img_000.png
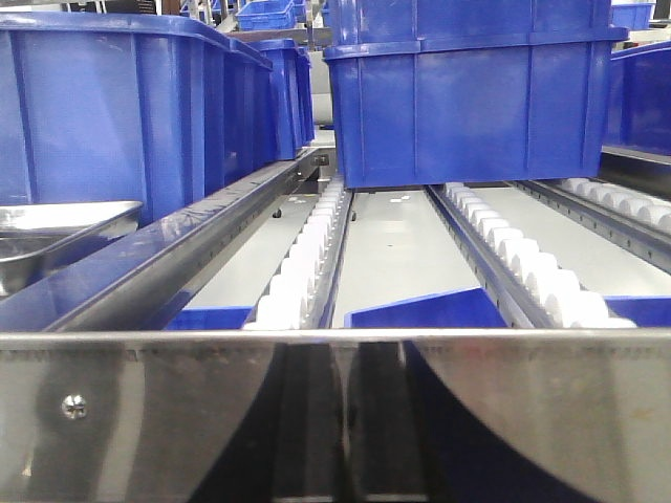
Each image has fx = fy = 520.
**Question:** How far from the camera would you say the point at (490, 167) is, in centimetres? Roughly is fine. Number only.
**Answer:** 66

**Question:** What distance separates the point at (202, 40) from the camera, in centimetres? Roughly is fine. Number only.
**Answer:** 43

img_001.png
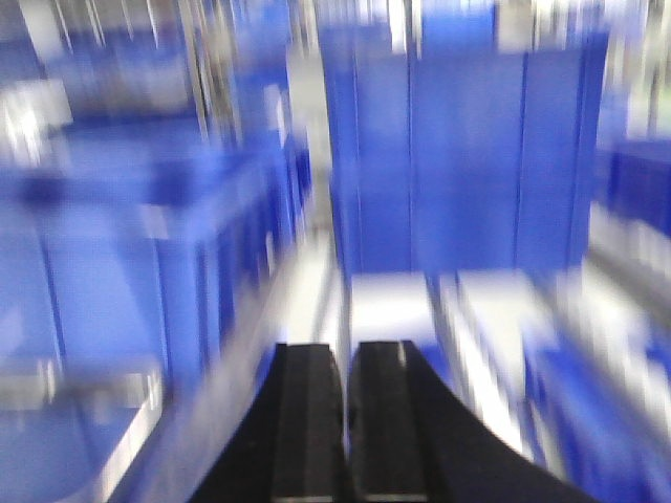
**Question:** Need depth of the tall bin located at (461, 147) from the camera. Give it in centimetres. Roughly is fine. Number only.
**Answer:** 64

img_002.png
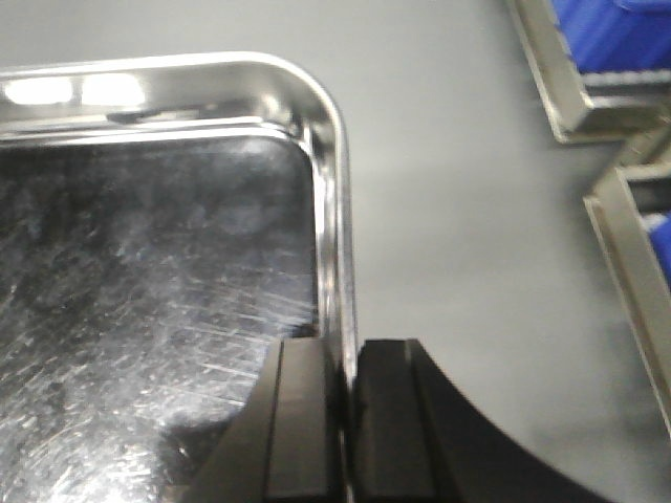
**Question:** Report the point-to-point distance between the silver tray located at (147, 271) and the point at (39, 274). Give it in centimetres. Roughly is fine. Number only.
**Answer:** 3

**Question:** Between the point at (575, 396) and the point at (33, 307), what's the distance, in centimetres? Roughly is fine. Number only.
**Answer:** 105

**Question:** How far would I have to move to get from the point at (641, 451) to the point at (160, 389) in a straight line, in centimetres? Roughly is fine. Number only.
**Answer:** 115

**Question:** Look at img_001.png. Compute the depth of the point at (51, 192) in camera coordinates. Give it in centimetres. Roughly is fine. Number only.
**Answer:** 75

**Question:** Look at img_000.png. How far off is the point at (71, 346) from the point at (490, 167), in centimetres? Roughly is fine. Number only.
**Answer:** 59

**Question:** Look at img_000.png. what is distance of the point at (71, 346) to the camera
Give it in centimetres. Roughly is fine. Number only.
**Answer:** 15

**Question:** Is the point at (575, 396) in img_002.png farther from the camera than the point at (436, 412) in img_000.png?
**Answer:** Yes.

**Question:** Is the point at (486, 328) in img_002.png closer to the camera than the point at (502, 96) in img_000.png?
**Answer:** No.

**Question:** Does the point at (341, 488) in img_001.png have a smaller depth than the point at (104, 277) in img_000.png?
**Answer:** Yes.

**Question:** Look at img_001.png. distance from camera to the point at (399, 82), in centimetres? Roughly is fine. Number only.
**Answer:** 62

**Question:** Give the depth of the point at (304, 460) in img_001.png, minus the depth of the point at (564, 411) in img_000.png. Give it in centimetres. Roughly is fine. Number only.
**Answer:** -7

